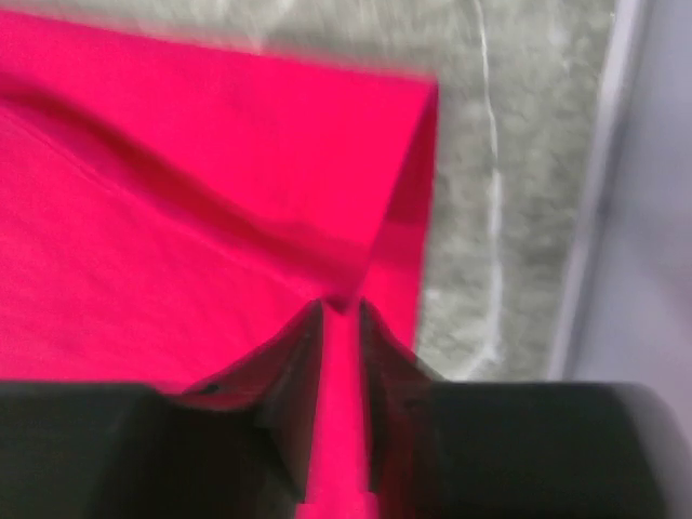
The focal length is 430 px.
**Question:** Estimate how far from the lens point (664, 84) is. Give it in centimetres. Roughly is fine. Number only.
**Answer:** 18

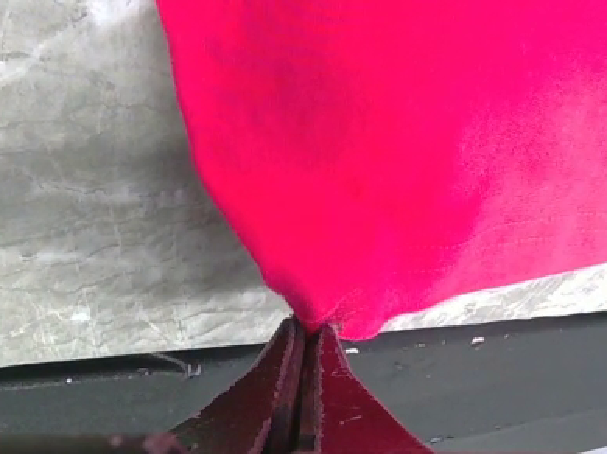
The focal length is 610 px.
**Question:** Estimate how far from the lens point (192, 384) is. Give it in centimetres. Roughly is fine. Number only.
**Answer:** 18

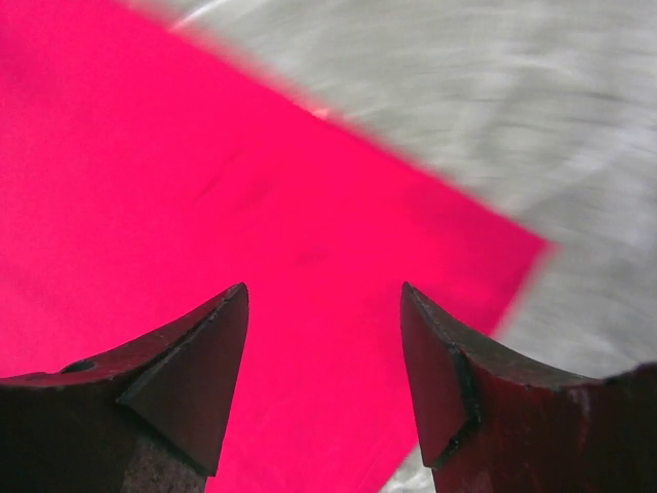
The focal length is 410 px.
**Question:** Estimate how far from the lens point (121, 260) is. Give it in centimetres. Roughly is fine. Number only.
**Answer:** 29

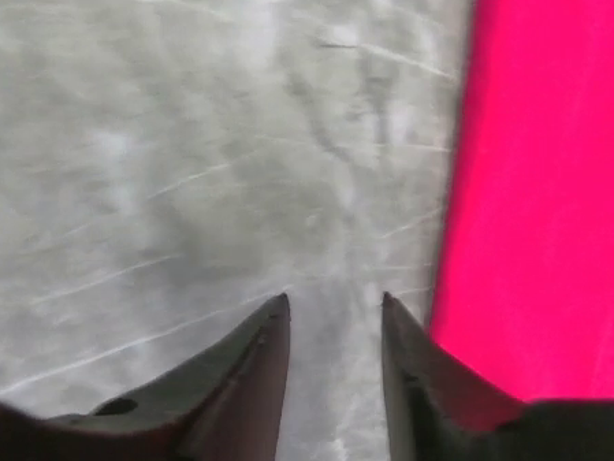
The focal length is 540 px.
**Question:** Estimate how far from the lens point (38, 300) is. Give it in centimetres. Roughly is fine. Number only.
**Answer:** 15

